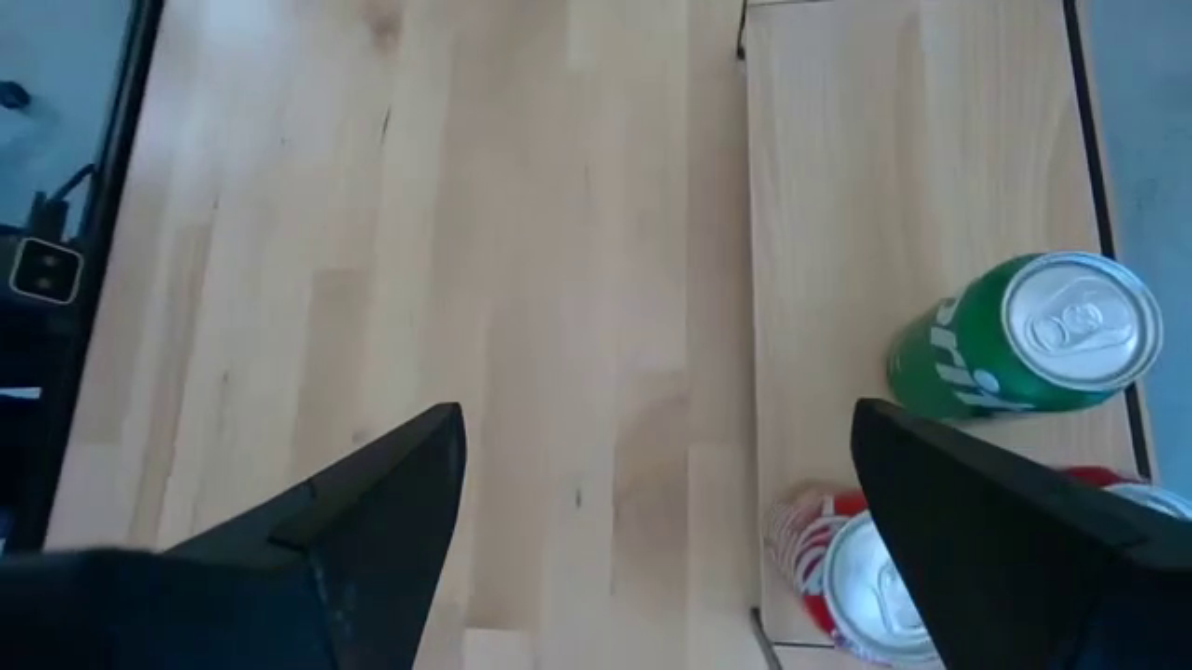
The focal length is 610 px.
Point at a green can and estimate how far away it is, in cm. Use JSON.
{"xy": [1045, 337], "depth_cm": 22.7}
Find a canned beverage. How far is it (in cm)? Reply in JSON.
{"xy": [826, 548], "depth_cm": 22.5}
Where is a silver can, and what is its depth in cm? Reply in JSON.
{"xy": [870, 605], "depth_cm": 21.6}
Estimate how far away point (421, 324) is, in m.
0.44
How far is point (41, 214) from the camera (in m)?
0.46
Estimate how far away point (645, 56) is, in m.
0.47
